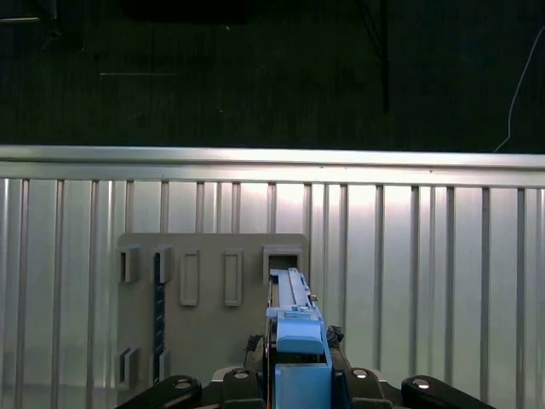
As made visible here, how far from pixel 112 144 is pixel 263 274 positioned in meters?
1.08

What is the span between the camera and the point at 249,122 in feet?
3.92

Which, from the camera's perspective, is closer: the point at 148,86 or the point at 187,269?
the point at 187,269

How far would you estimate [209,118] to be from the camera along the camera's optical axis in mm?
1195

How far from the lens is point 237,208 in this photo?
14.74 inches

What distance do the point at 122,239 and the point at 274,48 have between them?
1.04 meters

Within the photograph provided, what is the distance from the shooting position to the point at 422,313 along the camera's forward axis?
373mm

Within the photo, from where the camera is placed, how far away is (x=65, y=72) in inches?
47.04

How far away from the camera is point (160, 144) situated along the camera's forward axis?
120.0cm

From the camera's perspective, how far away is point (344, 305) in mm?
374

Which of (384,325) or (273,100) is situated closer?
(384,325)

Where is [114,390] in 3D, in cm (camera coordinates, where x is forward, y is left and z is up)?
(37.0, 17.4, -20.1)

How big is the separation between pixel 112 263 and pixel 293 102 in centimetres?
96.3

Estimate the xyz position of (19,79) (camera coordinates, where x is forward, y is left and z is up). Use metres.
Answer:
(1.195, 0.903, 0.464)

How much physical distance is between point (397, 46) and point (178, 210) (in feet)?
3.77

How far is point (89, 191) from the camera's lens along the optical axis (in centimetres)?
37.4

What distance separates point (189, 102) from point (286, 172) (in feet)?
3.08

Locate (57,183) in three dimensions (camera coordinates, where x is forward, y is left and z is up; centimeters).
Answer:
(37.4, 23.9, 2.9)

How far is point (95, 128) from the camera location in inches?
47.25

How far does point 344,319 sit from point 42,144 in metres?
1.28
